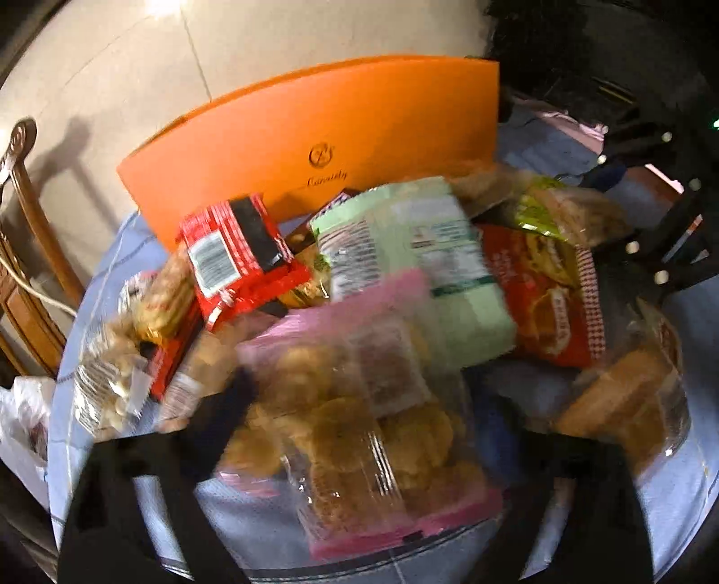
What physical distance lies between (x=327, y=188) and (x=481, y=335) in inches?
6.68

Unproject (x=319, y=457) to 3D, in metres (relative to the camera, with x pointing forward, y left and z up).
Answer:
(0.071, 0.011, -0.047)

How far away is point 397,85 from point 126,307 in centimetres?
26.8

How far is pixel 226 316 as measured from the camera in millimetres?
123

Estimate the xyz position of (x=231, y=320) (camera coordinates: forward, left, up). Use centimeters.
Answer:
(12.5, 6.1, -1.1)

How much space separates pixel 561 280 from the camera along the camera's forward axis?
115 millimetres

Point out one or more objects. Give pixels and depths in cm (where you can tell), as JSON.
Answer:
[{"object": "orange box", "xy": [342, 134], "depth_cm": 17.9}, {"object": "red-and-black wrapper", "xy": [238, 251], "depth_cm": 13.1}, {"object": "blue tablecloth", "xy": [674, 503]}]

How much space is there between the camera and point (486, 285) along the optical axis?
3.93 inches

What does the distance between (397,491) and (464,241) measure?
9.7 cm

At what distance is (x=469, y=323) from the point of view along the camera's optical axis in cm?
9.5

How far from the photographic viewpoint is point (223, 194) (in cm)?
18.8

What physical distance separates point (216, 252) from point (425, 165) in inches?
7.14

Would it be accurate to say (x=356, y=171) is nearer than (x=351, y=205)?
No

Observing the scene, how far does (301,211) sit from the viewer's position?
0.220 m

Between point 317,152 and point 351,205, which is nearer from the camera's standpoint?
point 351,205

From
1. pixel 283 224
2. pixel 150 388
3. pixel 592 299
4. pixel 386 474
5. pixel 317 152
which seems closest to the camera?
pixel 386 474

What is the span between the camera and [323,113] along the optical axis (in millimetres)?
163

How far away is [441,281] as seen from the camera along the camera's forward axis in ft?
0.332
